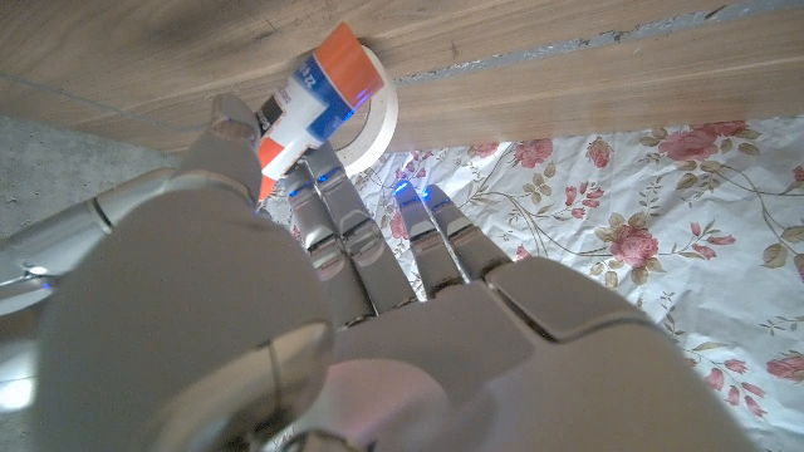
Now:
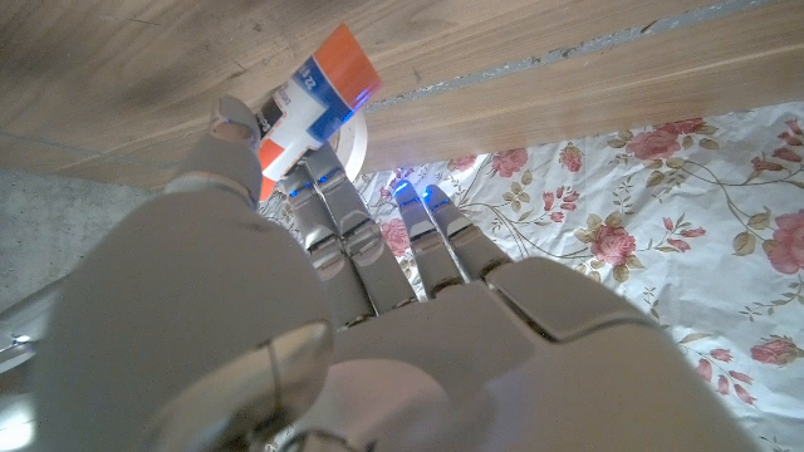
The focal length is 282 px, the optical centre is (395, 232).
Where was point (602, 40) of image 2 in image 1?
[660, 25]
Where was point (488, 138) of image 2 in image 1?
[513, 125]
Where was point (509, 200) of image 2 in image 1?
[529, 191]
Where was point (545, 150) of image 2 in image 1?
[573, 142]
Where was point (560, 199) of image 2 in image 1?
[583, 194]
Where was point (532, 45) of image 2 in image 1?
[583, 25]
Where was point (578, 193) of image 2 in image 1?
[603, 191]
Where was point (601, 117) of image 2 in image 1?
[638, 111]
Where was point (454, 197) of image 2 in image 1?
[471, 185]
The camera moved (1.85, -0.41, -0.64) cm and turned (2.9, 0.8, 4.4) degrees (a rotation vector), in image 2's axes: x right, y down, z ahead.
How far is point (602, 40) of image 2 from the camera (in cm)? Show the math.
Match in image 1: (660, 25)
Lens distortion: small, but non-square pixels can throw off triangulation
Depth ≈ 24.4 cm
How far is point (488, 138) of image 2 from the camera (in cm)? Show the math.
Match in image 1: (513, 125)
Lens distortion: small, but non-square pixels can throw off triangulation
Depth ≈ 45.9 cm
